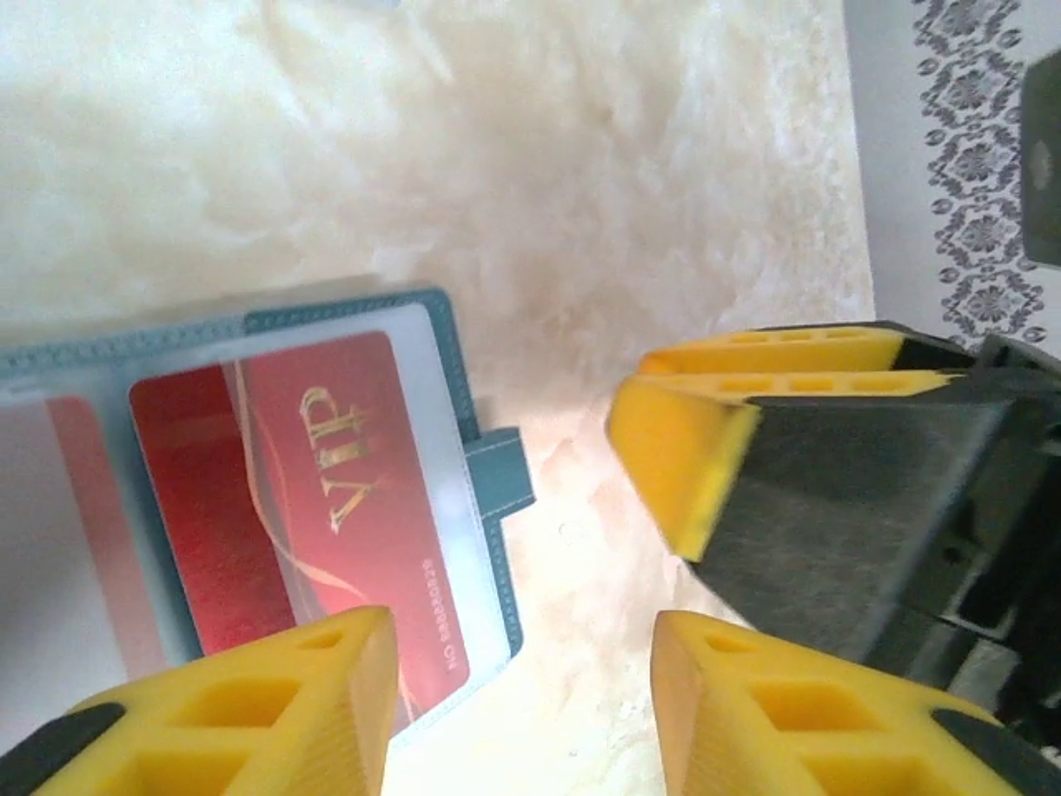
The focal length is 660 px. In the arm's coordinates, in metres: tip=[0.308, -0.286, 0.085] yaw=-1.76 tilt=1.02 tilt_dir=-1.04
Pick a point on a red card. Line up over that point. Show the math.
Red card: pixel (315, 481)
Going straight down, the gripper lands at: (311, 601)
Offset right in the image ≈ 0.000 m
Offset up in the image ≈ 0.023 m
Image right, in the arm's axes = (cos(yaw), sin(yaw)) = (cos(-1.76), sin(-1.76)) = (-0.188, -0.982)
Image up, in the arm's axes = (-sin(yaw), cos(yaw)) = (0.982, -0.188)
Move = offset right × image right + offset up × image up = 0.000 × (-0.188, -0.982) + 0.023 × (0.982, -0.188) = (0.023, -0.004) m
Target = tip + move = (0.308, -0.286) + (0.023, -0.004) = (0.331, -0.290) m
Distance to move = √(0.023² + (-0.004)²) = 0.023 m
Lined up to begin with (within 0.02 m)? 0.023 ≥ 0.02, so no
